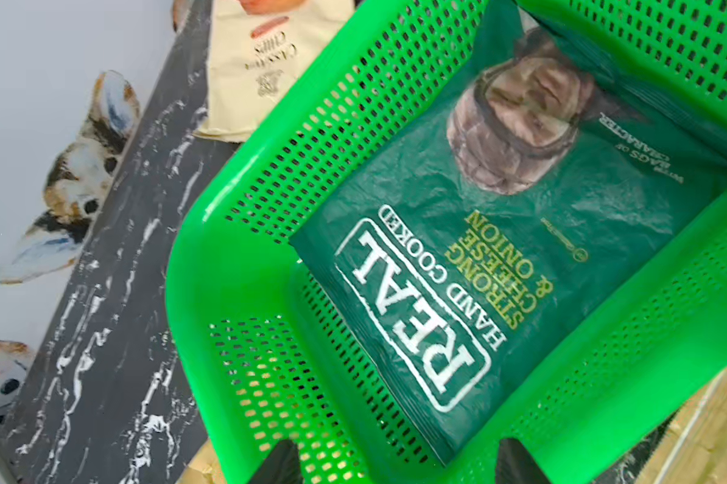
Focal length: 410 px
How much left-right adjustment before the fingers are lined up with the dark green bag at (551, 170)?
It comes to 10.0 cm right.
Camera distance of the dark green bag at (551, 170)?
27.2 cm, roughly.
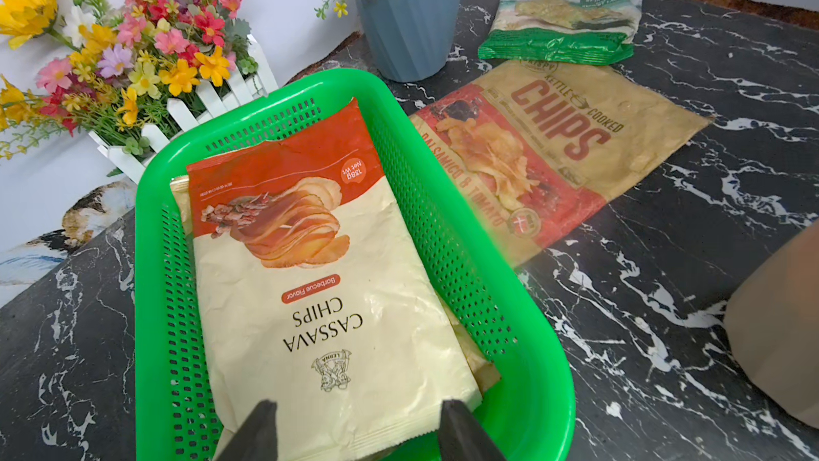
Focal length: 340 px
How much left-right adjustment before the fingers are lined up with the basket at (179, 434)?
It comes to 12.2 cm left.
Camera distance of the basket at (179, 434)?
23.0 cm, roughly.
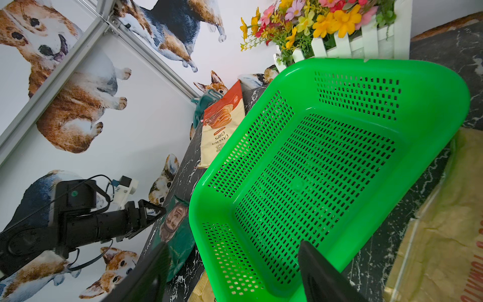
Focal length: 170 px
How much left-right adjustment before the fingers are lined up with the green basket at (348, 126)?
It comes to 20.9 cm right.
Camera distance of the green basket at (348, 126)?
31.4 cm, roughly.
